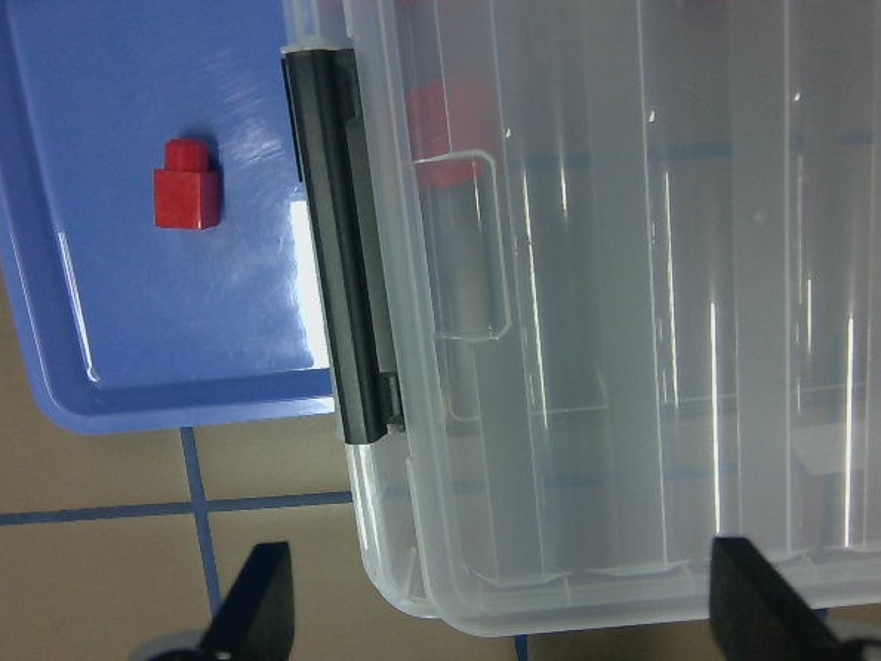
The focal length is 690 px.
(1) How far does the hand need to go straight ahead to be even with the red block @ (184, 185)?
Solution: The red block @ (184, 185) is 0.30 metres ahead.
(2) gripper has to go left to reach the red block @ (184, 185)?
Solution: yes
